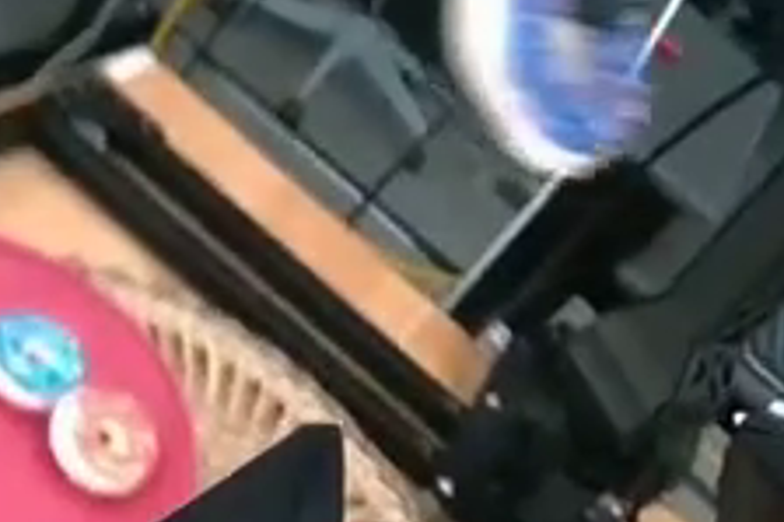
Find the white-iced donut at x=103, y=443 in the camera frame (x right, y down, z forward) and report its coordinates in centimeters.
[-14.7, 7.2, 49.6]
